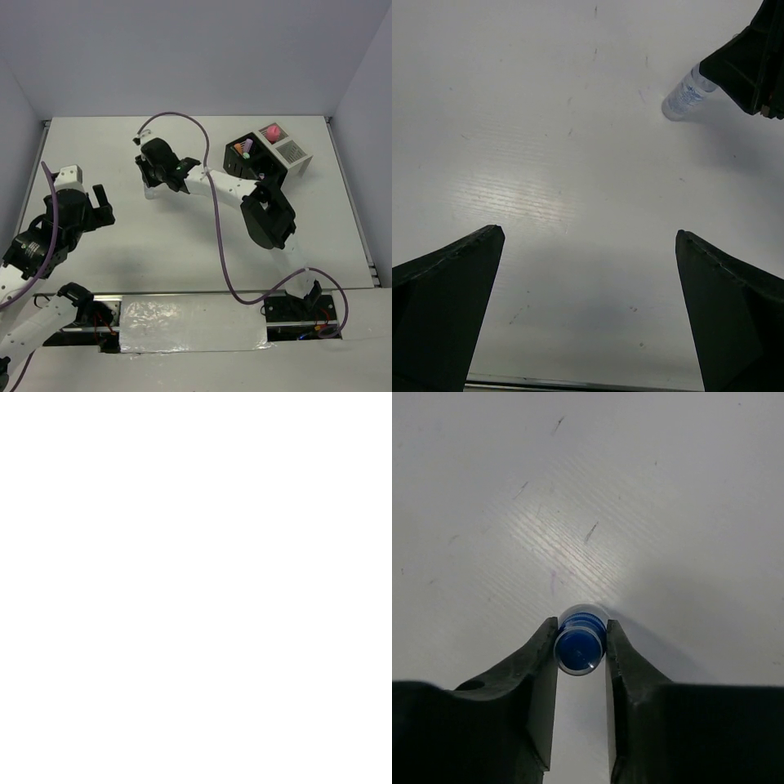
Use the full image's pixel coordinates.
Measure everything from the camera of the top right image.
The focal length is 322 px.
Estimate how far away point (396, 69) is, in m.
0.348
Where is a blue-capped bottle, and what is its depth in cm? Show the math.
Position in the image: (683, 94)
Edges: (677, 85), (696, 106)
Size in the image = √((696 - 677)² + (106 - 85)²) = 28 px
Physical size ≈ 3.2 cm
Distance from the camera = focal length × physical size / size in the image = 322 × 3.2 / 28 = 36.8 cm
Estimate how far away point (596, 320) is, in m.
0.353
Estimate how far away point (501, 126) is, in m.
0.359
